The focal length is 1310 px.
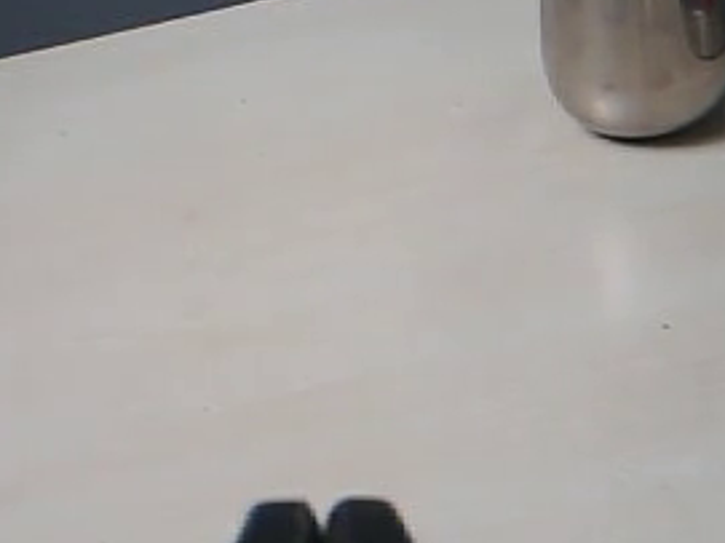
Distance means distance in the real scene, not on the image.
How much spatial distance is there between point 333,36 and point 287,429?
0.964ft

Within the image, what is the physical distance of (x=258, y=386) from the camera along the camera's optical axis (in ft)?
1.444

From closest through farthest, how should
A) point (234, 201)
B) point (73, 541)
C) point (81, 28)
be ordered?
point (73, 541), point (234, 201), point (81, 28)

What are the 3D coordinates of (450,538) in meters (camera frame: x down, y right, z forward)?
(0.075, 0.024, 0.370)

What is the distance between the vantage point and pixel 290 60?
645 millimetres

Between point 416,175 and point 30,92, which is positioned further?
point 30,92

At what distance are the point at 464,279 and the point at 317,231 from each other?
0.236 feet

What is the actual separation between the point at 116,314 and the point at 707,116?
9.67 inches

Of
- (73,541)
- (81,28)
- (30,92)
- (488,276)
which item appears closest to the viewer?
(73,541)

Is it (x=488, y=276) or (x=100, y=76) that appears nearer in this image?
(x=488, y=276)

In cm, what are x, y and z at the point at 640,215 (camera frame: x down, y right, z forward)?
(-2.1, 10.1, 48.4)

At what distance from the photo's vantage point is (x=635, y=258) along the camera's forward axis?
1.521ft

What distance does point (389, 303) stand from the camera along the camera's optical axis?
466 millimetres

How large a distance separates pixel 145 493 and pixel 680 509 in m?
0.159

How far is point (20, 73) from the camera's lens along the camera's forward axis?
0.689m

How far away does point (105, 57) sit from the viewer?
68.6cm

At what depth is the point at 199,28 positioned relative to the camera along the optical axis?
0.700 meters

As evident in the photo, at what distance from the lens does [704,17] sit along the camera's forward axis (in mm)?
492

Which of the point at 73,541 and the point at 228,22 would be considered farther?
the point at 228,22

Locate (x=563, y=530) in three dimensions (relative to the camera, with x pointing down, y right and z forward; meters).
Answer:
(0.071, 0.055, 0.366)

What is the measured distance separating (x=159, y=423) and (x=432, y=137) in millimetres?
192

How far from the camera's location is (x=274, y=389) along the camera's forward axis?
0.438 meters

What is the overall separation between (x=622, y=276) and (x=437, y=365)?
0.243ft
